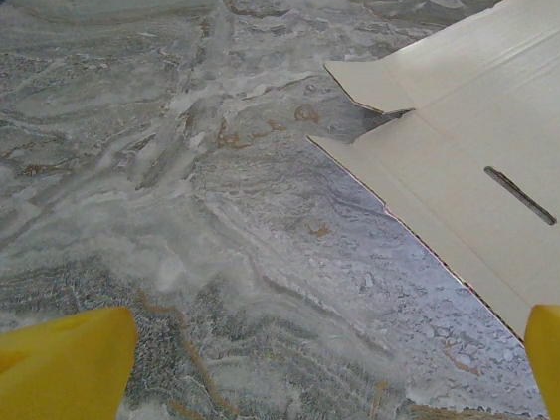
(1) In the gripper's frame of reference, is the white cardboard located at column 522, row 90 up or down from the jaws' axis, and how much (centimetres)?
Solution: up 2.2
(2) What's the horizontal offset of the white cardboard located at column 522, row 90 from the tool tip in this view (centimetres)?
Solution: right 11.5
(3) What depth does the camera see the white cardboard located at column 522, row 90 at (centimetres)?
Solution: 23.0
